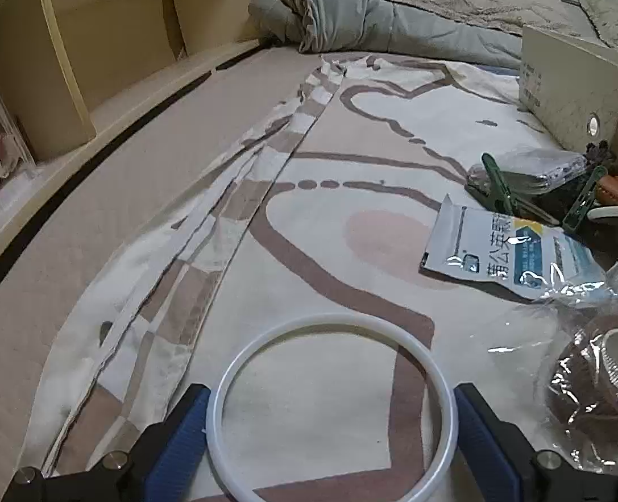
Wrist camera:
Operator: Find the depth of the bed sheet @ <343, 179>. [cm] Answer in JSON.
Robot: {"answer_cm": 21.6}
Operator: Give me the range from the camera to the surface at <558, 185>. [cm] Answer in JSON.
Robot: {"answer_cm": 17.7}
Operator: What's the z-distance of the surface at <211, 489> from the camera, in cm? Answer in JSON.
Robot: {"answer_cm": 8.3}
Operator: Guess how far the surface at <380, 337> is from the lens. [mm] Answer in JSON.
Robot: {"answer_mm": 126}
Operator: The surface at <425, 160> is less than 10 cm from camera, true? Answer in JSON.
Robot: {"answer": false}
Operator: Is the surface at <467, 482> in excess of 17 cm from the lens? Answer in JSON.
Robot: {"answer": false}
